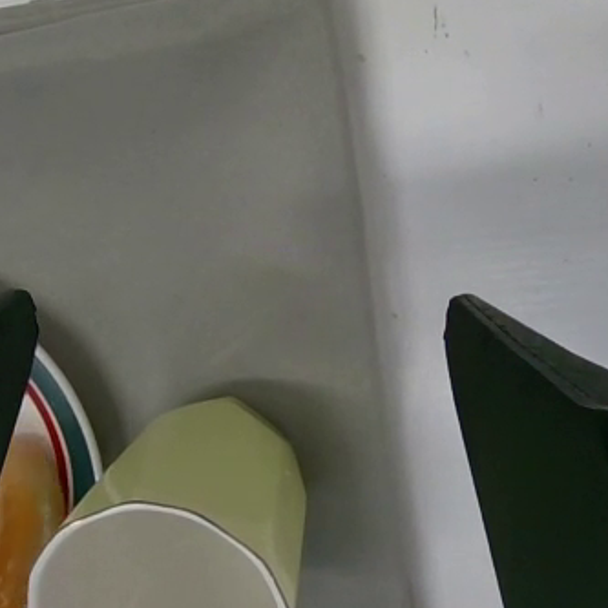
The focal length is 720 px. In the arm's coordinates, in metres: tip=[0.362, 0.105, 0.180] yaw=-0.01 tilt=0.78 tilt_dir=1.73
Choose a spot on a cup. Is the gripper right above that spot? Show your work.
Cup: at (172, 565)
Going straight down, the gripper lands at: (314, 227)
Offset right in the picture ≈ -0.031 m
Offset up in the picture ≈ -0.091 m
Picture right, in the arm's axes = (cos(yaw), sin(yaw)) = (cos(-0.01), sin(-0.01)) = (1.000, -0.010)
Picture up, in the arm's axes = (-sin(yaw), cos(yaw)) = (0.010, 1.000)
Move = offset right · picture right + offset up · picture up = -0.031 · (1.000, -0.010) + (-0.091) · (0.010, 1.000) = (-0.032, -0.091) m
New position = tip + move = (0.362, 0.105) + (-0.032, -0.091) = (0.330, 0.014) m
Length of the move = √((-0.032)² + (-0.091)²) = 0.096 m
Lined up (within 0.02 m)? 0.096 ≥ 0.02, so no
